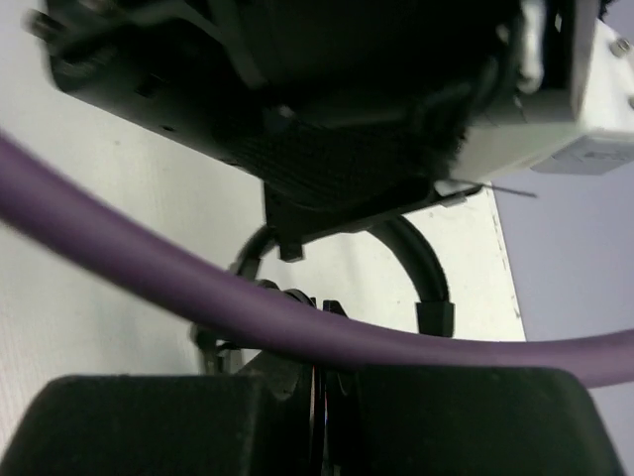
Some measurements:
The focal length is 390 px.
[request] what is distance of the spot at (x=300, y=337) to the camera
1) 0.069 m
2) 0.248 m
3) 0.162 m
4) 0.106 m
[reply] 1
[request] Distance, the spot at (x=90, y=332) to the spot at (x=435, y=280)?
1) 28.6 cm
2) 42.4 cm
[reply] 1
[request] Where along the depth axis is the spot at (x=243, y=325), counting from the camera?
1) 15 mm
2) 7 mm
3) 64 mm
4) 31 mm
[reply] 3
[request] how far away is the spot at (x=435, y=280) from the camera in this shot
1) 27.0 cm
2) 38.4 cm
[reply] 1
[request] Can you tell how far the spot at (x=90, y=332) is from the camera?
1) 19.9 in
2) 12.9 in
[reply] 2
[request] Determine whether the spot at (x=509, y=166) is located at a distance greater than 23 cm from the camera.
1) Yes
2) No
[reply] 2
